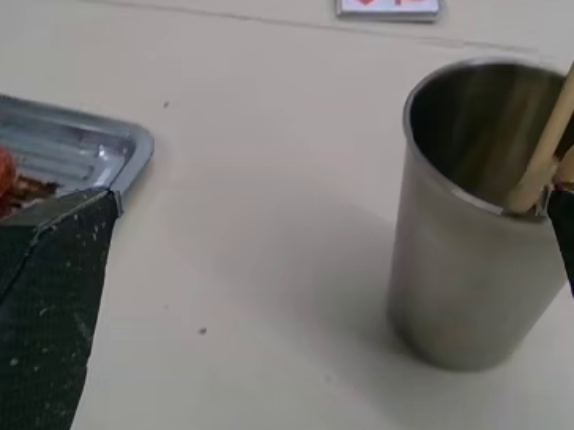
What's the z-distance of the spot at column 101, row 270 from the camera? Round it. Answer in a sentence. -> I'd say 4 inches.
What is the distance between the camera and the spot at column 68, row 352? Round it. Tell me briefly. -> 3 inches from the camera.
Compare the spot at column 555, row 159 with the spot at column 305, row 222: which one is closer to the camera? Answer in a sentence. -> I'd say the spot at column 555, row 159.
i need the depth for the spot at column 557, row 106
Round it. Tell me briefly. -> Close to 7 inches.
Determine whether the spot at column 2, row 281 or the spot at column 560, row 131 is closer to the camera. Answer in a sentence. -> The closer one is the spot at column 2, row 281.
If I drew a straight line from the spot at column 305, row 222 to the spot at column 555, row 159, how long would it be? Round it. Tell me briefly. -> Around 4 inches.
Can you measure the spot at column 68, row 352 to the spot at column 560, row 131? Round it. Tell me briefly. -> Roughly 5 inches.
